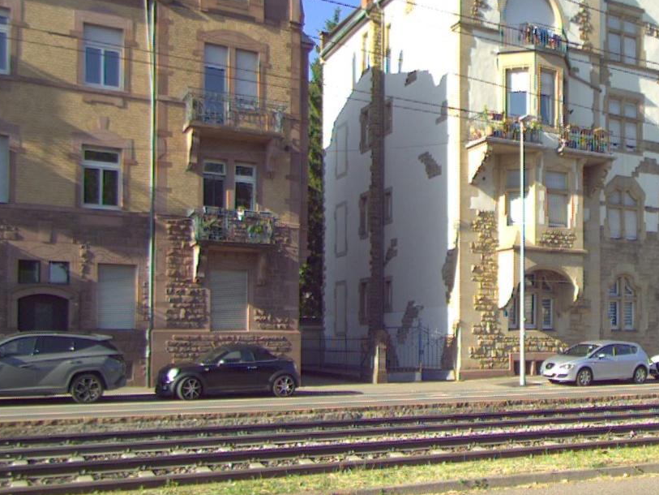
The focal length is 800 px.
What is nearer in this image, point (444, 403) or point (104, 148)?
point (444, 403)

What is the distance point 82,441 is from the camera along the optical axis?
11.2m

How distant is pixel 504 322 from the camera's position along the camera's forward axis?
2960 centimetres

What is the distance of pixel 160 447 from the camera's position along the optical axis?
32.7ft

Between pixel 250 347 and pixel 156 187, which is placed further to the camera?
pixel 156 187

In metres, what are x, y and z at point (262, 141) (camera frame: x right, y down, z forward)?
(-2.02, -3.23, 26.80)

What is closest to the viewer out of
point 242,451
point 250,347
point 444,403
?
point 242,451

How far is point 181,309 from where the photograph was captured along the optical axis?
25572 millimetres

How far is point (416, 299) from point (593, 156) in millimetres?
8891

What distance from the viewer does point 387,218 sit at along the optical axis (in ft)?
114

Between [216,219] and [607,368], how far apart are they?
13626 mm

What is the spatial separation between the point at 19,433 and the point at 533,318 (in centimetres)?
2166

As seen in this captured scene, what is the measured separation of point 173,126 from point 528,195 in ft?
40.9

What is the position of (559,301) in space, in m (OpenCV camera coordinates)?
(9.01, 1.99, 30.34)

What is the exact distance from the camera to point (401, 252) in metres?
33.3

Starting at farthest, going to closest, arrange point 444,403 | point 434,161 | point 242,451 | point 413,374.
point 434,161 > point 413,374 > point 444,403 > point 242,451

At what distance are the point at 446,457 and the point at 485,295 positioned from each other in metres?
21.3

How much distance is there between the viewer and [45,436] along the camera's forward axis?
12.5m

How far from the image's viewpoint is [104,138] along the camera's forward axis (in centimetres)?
2556

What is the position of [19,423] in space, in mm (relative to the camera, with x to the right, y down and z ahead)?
(-4664, 2622, 13138)

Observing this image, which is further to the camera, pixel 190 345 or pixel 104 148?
pixel 104 148

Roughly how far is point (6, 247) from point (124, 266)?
3.09 metres

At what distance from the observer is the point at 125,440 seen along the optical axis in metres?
11.5
